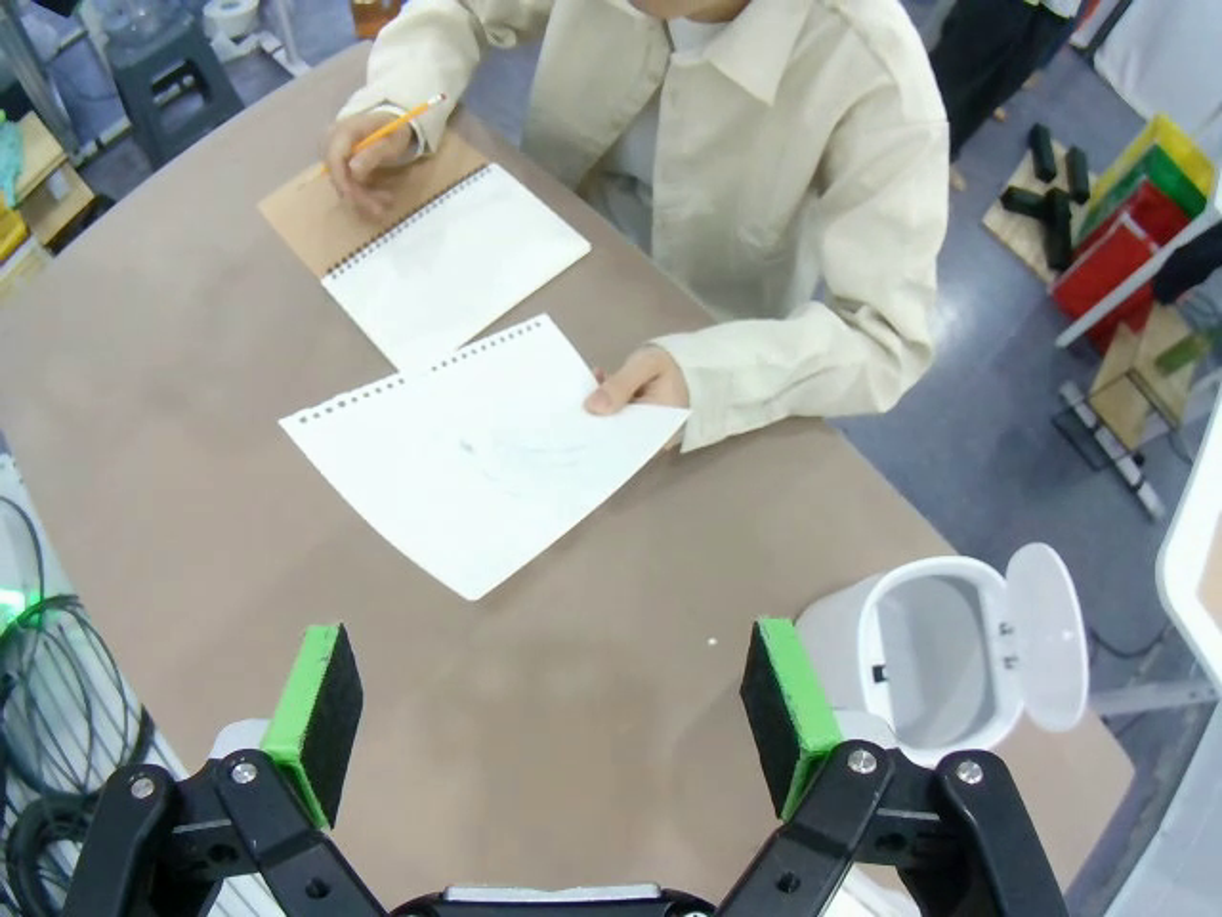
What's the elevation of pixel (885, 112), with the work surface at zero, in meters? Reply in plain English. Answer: Its height is 0.198m.
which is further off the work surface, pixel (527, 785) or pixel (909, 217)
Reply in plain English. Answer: It's pixel (909, 217).
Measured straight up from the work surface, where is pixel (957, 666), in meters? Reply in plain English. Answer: Its height is 0.068m.
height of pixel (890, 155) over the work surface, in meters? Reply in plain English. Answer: Its height is 0.175m.
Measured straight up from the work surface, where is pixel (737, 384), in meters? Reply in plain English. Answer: Its height is 0.071m.
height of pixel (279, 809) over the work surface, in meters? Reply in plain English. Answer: Its height is 0.424m.
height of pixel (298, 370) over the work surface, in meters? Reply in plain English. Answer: It's 0.000m up.
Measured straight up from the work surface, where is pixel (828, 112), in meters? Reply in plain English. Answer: It's 0.177m up.
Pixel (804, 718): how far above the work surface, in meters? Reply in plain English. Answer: It's 0.409m up.
